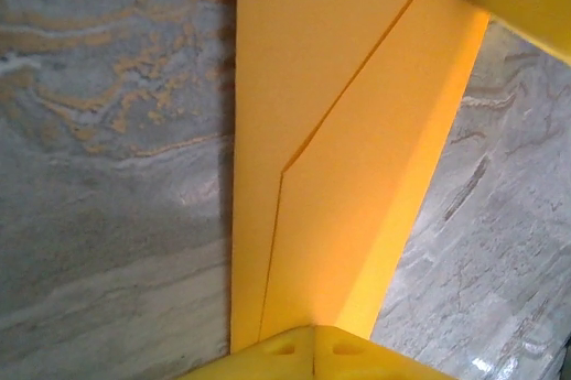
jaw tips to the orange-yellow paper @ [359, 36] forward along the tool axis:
0.8 cm
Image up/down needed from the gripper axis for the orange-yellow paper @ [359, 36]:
Up
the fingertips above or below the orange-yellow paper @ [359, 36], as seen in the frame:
Below
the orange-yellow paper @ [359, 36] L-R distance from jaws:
Right by 0.8 cm
